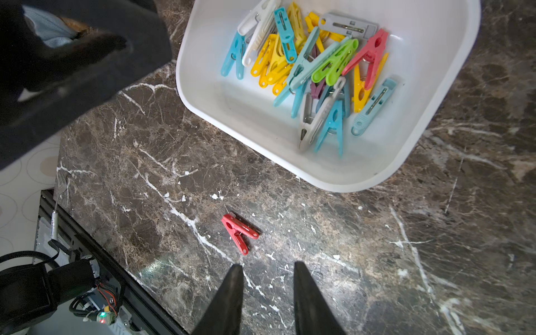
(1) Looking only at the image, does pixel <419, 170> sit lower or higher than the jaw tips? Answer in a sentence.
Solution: Pixel <419, 170> is higher in the image.
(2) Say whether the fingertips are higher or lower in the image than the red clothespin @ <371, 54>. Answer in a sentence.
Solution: The fingertips are lower in the image.
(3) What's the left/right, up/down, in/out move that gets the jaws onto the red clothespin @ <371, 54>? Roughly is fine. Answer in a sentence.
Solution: Expressed in the hand's own frame, the displacement to the red clothespin @ <371, 54> is 10 cm to the right, 10 cm up and 14 cm forward.
